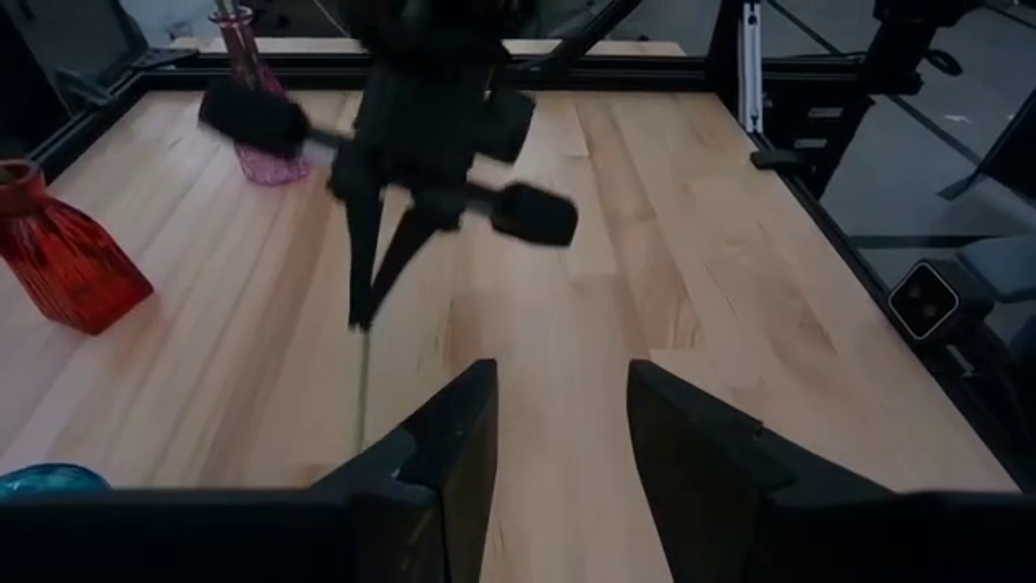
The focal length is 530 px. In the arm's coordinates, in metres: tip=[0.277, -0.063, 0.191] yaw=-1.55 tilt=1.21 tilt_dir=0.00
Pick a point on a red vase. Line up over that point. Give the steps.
Red vase: pixel (81, 277)
Where the gripper would land: below the picture
Error right in the picture ~ -0.303 m
Error up in the picture ~ 0.208 m
Picture right, in the arm's axes = (cos(yaw), sin(yaw)) = (cos(-1.55), sin(-1.55)) = (0.021, -1.000)
Picture up, in the arm's axes = (-sin(yaw), cos(yaw)) = (1.000, 0.021)
Move = error right * picture right + error up * picture up = -0.303 * (0.021, -1.000) + 0.208 * (1.000, 0.021) = (0.202, 0.307) m
New position = tip + move = (0.277, -0.063) + (0.202, 0.307) = (0.479, 0.244) m
Length of the move = sqrt(0.202**2 + 0.307**2) = 0.367 m
Already lined up (within 0.02 m)? 0.367 >= 0.02, so no
